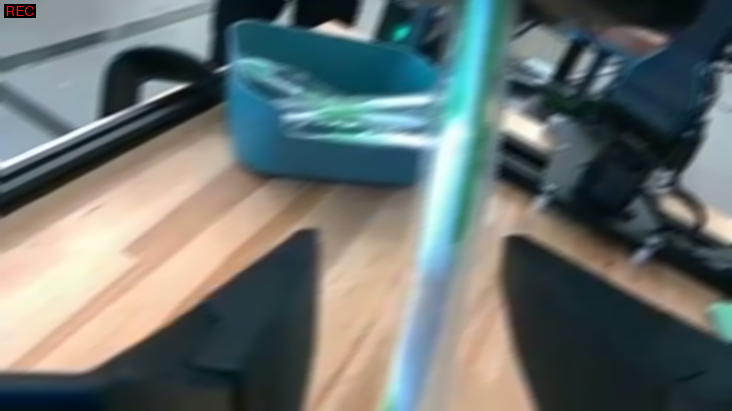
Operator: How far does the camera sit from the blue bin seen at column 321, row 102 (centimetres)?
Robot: 50.8 cm, roughly.
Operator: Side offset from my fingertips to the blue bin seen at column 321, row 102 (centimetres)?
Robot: Maybe 4.7 cm to the left.
